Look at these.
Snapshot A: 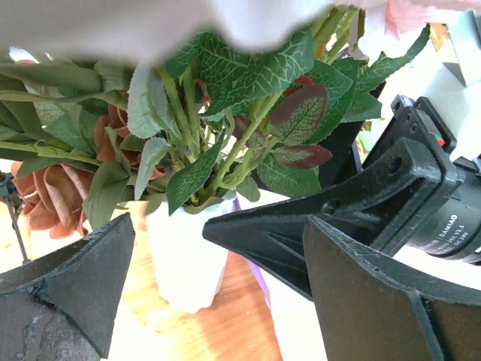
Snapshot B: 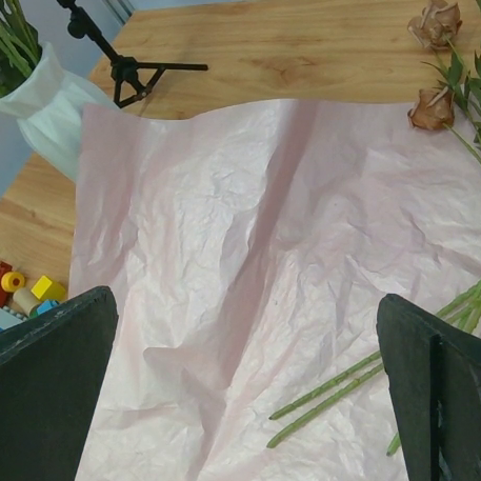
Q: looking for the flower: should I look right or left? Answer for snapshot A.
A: left
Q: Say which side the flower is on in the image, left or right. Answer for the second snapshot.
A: right
